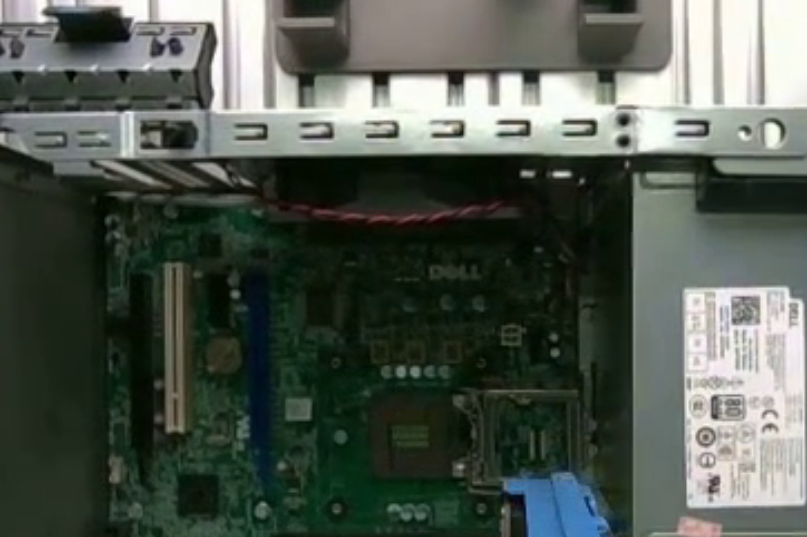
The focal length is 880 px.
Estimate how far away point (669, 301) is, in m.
0.310
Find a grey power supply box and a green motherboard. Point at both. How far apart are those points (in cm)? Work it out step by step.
Grey power supply box: at (745, 384), depth ≈ 31.1 cm
Green motherboard: at (375, 406), depth ≈ 45.1 cm
Difference in the image plane ≈ 15.2 cm
Depth difference = 45.1 - 31.1 = 14.0 cm
Total distance = sqrt(difference in the image plane^2 + depth difference^2) = sqrt(15.2^2 + 14.0^2) = 20.7 cm
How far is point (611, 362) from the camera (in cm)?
37.8
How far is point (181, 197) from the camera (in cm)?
44.7
